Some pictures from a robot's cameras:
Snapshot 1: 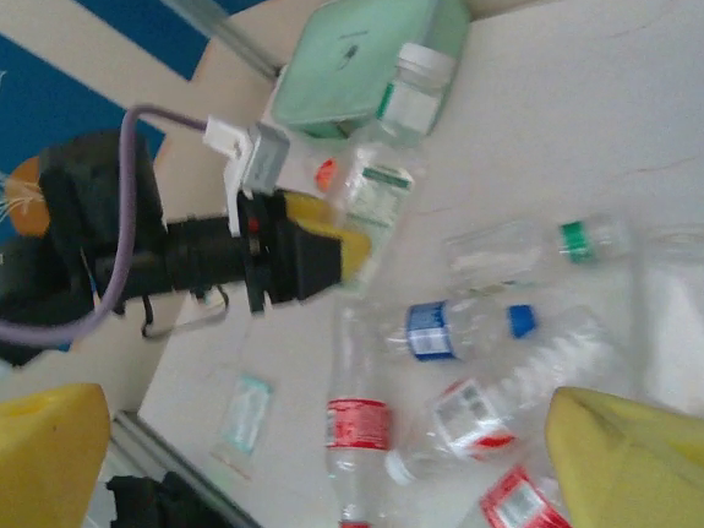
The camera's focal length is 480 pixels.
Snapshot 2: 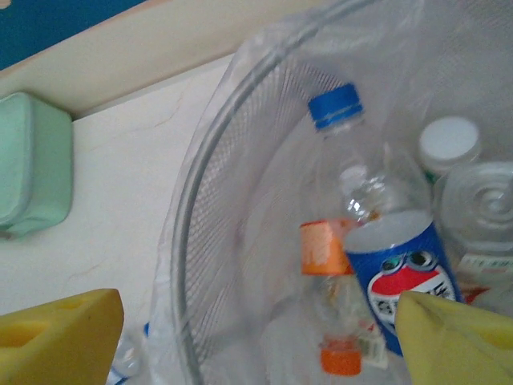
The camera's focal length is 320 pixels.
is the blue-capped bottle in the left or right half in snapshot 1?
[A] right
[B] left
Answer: [A]
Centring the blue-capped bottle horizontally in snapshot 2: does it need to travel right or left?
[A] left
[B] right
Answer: [A]
